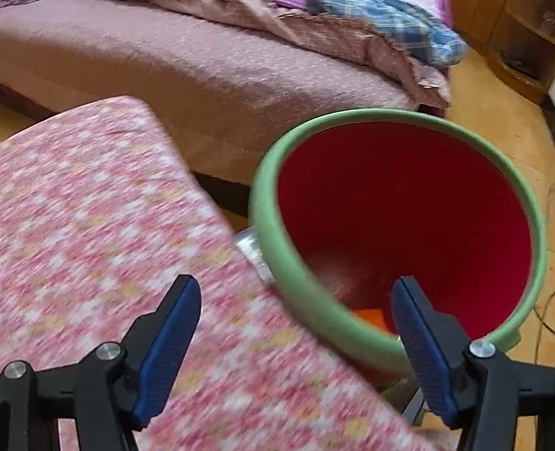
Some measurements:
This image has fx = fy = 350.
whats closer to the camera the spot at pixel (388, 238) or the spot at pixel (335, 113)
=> spot at pixel (335, 113)
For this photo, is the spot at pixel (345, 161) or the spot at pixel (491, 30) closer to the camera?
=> spot at pixel (345, 161)
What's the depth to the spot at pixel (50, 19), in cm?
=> 82.0
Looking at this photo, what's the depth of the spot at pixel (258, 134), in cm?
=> 67.1
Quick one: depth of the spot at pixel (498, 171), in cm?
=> 28.4
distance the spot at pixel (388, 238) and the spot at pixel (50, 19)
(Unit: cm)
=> 118.4
